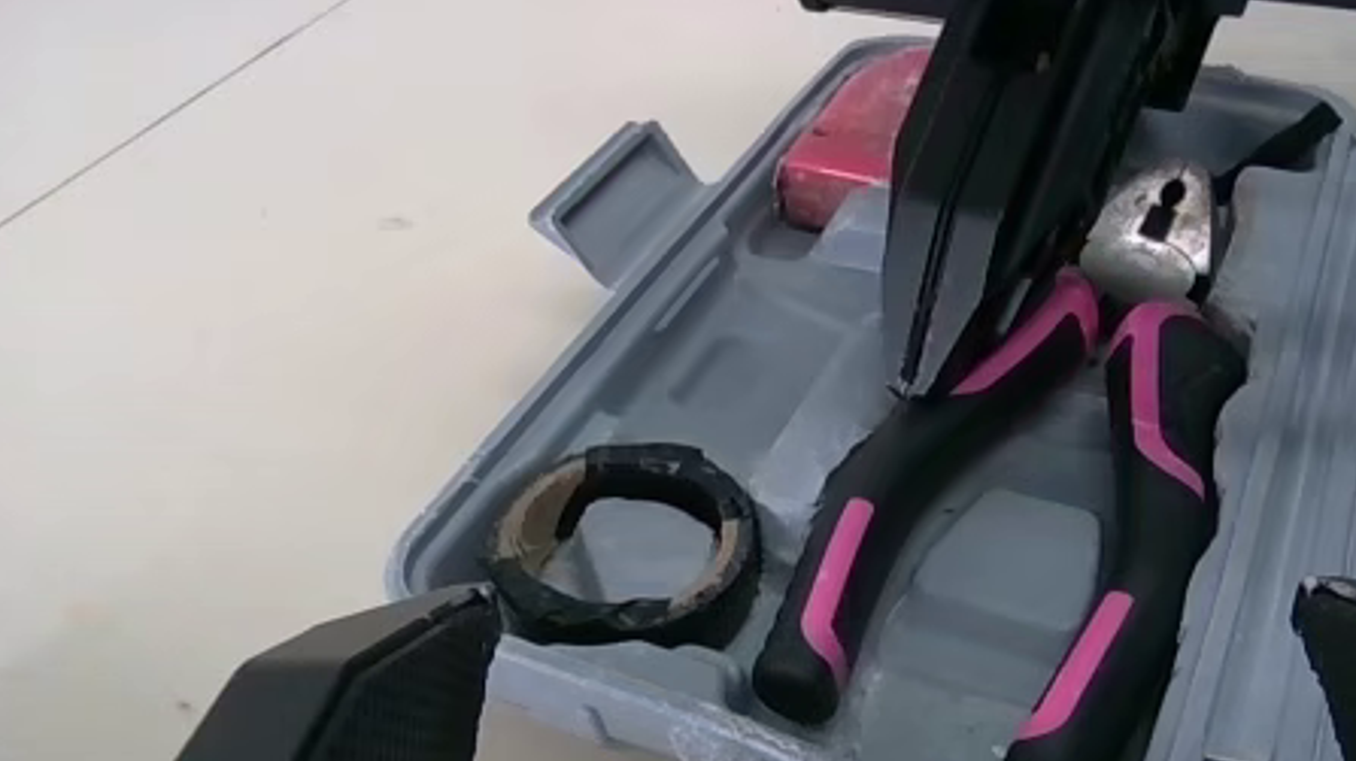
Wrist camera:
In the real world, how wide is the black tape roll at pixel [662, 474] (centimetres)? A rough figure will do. roughly 4 cm
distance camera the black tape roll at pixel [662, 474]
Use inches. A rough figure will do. roughly 8 in
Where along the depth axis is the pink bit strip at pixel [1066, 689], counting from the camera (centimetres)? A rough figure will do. roughly 16 cm
